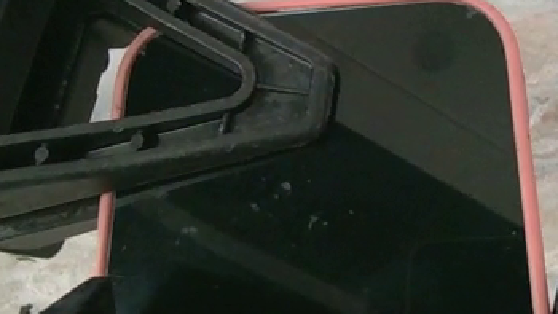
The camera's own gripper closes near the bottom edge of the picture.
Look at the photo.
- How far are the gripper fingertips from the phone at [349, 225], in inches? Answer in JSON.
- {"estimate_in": 0.6}
